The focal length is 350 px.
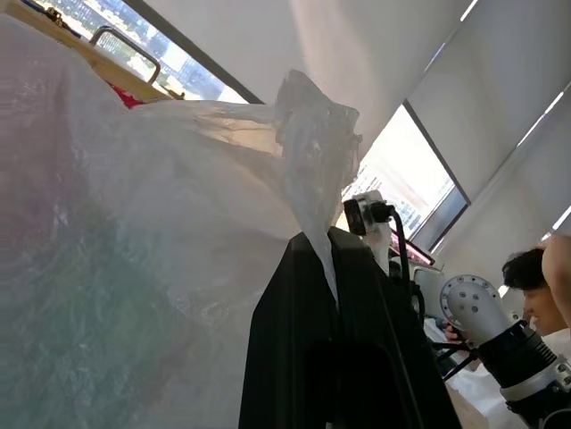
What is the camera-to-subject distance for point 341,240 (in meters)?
0.079

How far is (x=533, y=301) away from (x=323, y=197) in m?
1.143

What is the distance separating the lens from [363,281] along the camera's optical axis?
0.069m

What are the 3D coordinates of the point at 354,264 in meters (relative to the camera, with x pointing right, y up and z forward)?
(0.014, -0.010, 0.073)

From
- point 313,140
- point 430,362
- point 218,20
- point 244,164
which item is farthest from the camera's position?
point 218,20

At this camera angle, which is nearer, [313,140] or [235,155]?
[313,140]

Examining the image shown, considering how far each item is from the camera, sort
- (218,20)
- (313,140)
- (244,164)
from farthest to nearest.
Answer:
(218,20) → (244,164) → (313,140)

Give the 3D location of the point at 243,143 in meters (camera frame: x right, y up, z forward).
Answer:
(-0.016, 0.027, 0.130)

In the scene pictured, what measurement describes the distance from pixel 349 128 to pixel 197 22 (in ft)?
3.002

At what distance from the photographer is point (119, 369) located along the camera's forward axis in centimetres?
11.2

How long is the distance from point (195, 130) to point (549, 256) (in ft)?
3.526

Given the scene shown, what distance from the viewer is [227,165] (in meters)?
0.128

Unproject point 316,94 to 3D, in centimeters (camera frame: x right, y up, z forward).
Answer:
(0.9, 3.7, 10.8)

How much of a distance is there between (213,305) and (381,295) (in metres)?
0.066

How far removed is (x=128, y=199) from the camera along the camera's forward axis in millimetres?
132

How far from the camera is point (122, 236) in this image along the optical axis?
0.129 m

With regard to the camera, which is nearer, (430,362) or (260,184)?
(430,362)

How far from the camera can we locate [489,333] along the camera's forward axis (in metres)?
0.340

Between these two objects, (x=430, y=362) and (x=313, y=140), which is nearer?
(x=430, y=362)

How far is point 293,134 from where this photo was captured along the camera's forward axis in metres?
0.096

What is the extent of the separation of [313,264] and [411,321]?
2.2cm

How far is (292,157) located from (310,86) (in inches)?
1.31

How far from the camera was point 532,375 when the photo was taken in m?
0.316
